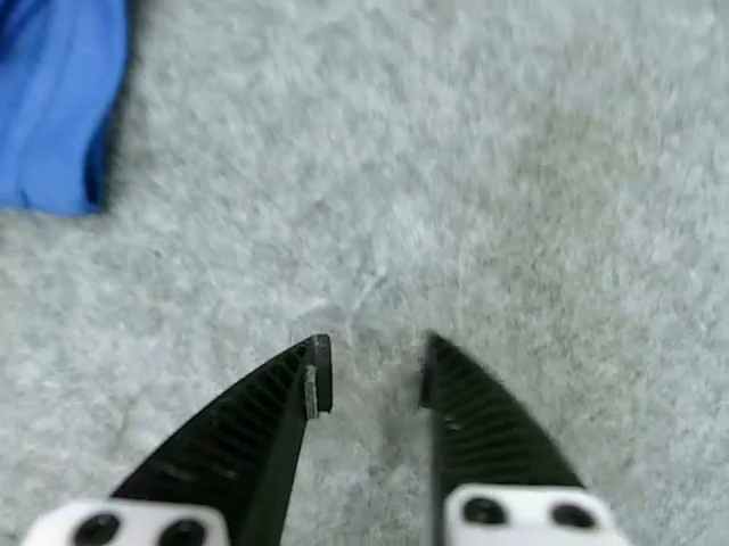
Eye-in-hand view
Q1. Camera distance of point (177,294)? Measure in cm. A rough figure will do. Return JSON.
A1. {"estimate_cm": 13}

Q2. Distance between point (177,294) and point (376,421) please
Measure in cm. A rough figure will do. Return JSON.
A2. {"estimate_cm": 6}

Q3. Compute the depth of point (376,421) in camera coordinates. Measure in cm. A rough figure will do. Return JSON.
A3. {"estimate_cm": 14}

Q4. I want to know how far point (670,480) is from the camera. Measure in cm. A rough figure will do. Return JSON.
A4. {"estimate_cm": 17}

Q5. is point (387,307) further away than 30 centimetres from cam
Return JSON.
A5. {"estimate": false}

Q6. Kindly provide the distance between point (87,382) and point (387,307). Measure in cm. A rough figure will do. Return JSON.
A6. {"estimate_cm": 8}

Q7. Is point (376,143) out past 23 centimetres from the camera? Return JSON.
A7. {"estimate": false}

Q8. How far back from the lens is point (87,382)? Measure in cm. A rough figure will do. Return JSON.
A8. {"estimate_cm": 12}

